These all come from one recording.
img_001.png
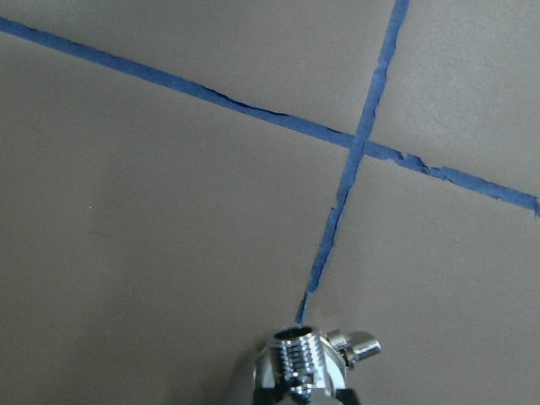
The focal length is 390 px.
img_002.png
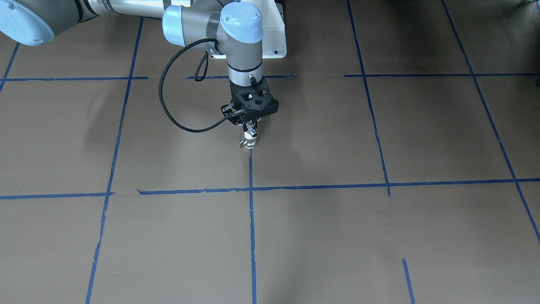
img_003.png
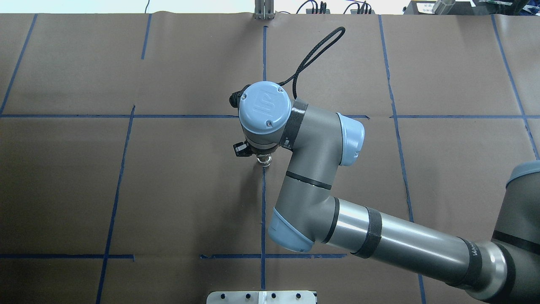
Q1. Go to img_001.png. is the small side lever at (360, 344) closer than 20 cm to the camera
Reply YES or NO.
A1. NO

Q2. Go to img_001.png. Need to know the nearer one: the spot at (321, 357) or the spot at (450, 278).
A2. The spot at (321, 357)

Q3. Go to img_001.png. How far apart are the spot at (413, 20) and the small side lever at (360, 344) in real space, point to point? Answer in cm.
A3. About 23.0 cm

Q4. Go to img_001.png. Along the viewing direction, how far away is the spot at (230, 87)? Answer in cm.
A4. About 27.2 cm

